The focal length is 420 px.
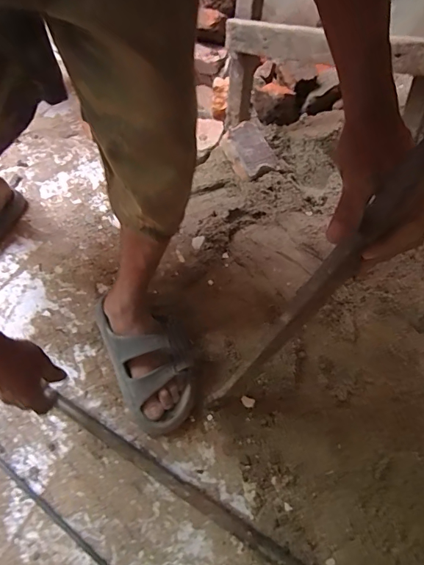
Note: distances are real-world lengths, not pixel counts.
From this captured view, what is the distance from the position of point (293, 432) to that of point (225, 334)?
198 millimetres

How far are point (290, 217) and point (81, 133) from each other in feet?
2.003

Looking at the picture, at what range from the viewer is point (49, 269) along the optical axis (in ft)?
2.785

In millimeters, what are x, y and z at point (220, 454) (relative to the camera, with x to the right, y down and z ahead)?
(13, 269, 662)

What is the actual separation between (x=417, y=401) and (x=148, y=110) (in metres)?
0.563

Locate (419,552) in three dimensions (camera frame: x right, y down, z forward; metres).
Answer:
(0.277, 0.359, 0.567)

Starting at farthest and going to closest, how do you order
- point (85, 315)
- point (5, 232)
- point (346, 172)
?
point (5, 232)
point (85, 315)
point (346, 172)

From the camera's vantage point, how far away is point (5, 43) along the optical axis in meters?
0.534

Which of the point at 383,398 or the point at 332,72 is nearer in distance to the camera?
the point at 383,398

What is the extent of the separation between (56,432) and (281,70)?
1.010 metres

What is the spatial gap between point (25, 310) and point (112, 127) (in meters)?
0.476

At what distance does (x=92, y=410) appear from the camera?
2.272ft

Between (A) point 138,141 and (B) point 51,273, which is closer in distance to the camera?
(A) point 138,141

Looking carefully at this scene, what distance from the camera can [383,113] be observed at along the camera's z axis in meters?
0.341

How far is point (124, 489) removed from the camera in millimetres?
628

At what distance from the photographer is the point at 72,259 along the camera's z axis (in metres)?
0.866

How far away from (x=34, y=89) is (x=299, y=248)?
1.782 ft

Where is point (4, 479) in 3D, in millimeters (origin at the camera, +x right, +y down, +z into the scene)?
(-308, 292, 626)

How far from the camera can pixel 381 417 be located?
0.653 metres

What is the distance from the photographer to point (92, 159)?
3.444ft

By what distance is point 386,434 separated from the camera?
639 mm

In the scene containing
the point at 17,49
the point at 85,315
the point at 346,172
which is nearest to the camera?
the point at 346,172

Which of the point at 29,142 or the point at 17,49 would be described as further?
the point at 29,142
